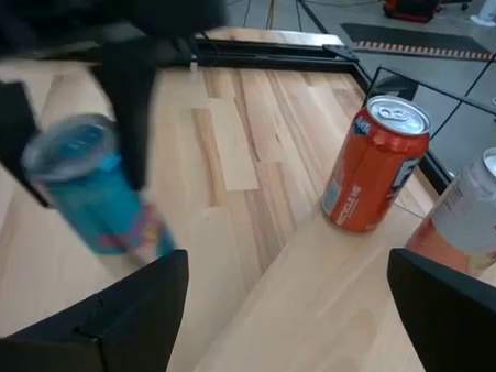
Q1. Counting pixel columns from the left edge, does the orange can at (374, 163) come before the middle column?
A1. no

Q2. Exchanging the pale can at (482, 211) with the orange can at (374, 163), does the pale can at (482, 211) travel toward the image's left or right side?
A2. left

